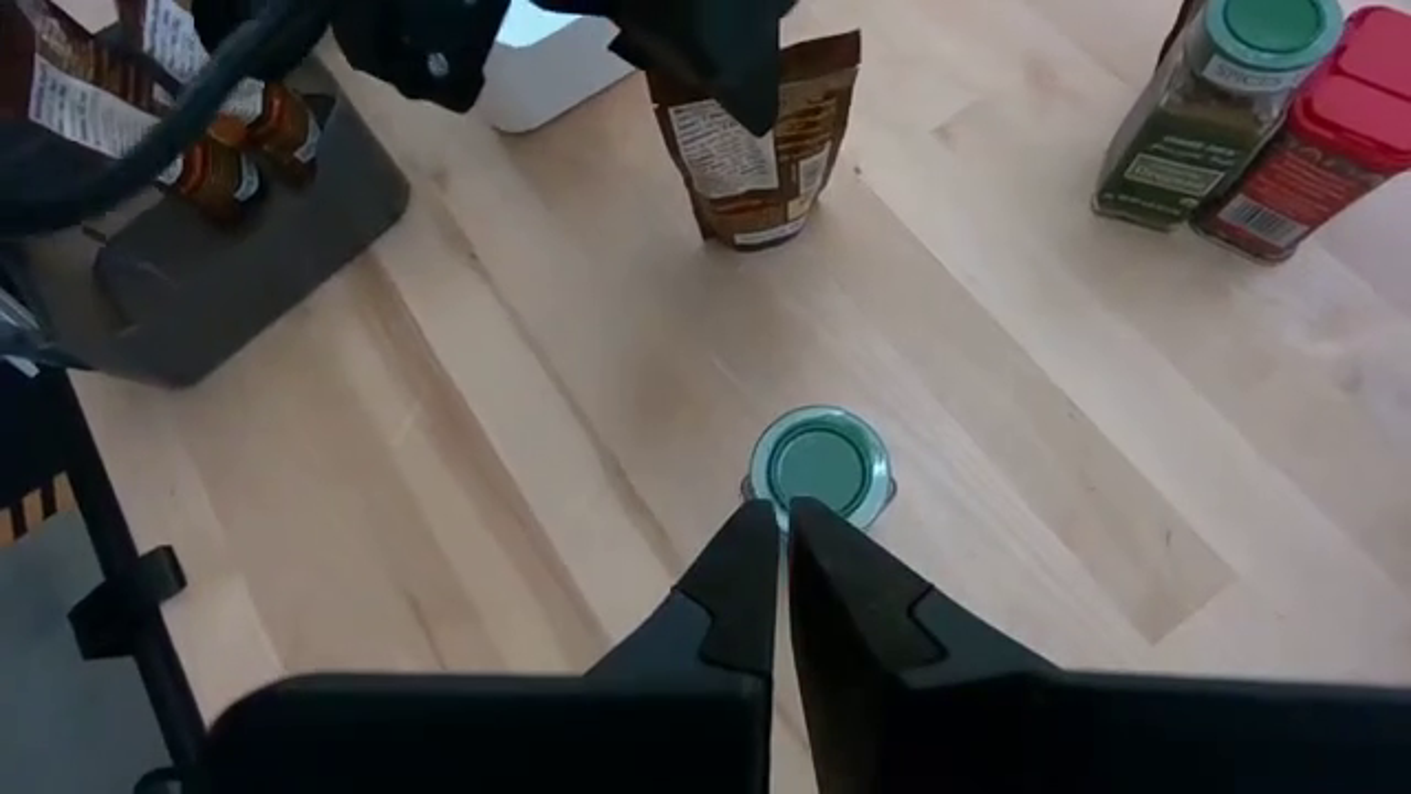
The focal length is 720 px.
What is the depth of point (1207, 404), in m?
0.319
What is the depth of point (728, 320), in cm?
36.1
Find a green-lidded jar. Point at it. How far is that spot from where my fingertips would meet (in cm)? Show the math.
Where the fingertips would meet: pixel (776, 521), depth: about 10.9 cm
Green-lidded jar: pixel (821, 468), depth: about 22.7 cm
Ahead = object depth - fingertip depth = 22.7 - 10.9 = 11.8 cm
Right of the fingertips: about 2.6 cm
Down from the fingertips: about 0.3 cm
Total distance = sqrt(ahead^2 + right^2 + down^2) = sqrt(11.8^2 + 2.6^2 + 0.3^2) = 12.1 cm
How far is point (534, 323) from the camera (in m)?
0.375
